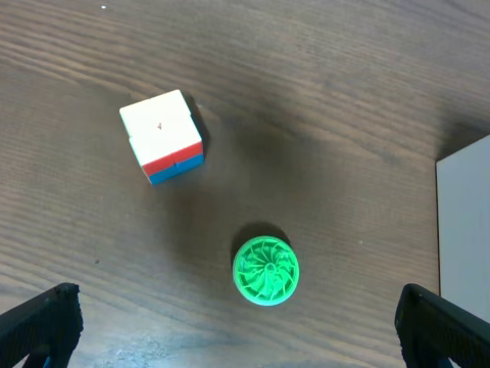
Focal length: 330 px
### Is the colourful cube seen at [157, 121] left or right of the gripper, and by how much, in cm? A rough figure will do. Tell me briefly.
Maybe 6 centimeters to the left.

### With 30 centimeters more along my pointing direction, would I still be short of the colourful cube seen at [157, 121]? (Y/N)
N

